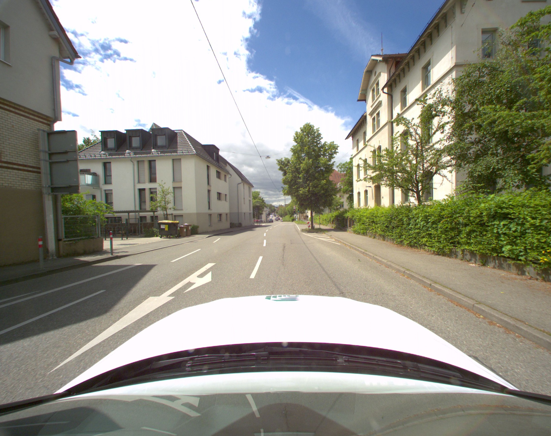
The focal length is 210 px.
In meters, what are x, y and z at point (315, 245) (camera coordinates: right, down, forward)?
(1.94, 1.52, 10.92)

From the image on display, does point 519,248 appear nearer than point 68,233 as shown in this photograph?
Yes

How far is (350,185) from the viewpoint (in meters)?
46.8

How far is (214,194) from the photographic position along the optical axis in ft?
84.7

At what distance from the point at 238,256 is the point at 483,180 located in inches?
337

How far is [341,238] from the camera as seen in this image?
43.1 feet

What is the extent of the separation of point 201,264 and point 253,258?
6.18 ft

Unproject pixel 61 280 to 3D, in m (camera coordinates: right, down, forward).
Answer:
(-5.64, 1.62, 5.33)

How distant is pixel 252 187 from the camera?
4766 centimetres

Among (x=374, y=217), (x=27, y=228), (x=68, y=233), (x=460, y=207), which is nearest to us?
(x=460, y=207)

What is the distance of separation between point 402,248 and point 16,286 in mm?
11675

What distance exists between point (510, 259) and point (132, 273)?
941 cm

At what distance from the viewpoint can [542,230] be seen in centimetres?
402

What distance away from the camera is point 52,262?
6.96 meters

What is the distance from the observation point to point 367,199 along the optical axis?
26005 mm

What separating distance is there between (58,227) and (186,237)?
8847 millimetres

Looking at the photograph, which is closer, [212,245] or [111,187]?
[212,245]

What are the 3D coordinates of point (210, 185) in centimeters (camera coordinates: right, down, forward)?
(-824, -372, 2487)

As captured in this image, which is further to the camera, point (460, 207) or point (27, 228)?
point (27, 228)

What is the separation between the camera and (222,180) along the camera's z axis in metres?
28.8

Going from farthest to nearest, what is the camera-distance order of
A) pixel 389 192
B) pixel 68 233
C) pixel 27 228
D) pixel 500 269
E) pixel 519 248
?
pixel 389 192
pixel 68 233
pixel 27 228
pixel 500 269
pixel 519 248

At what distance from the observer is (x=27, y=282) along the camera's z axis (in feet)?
17.3

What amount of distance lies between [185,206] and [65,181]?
13.4 m
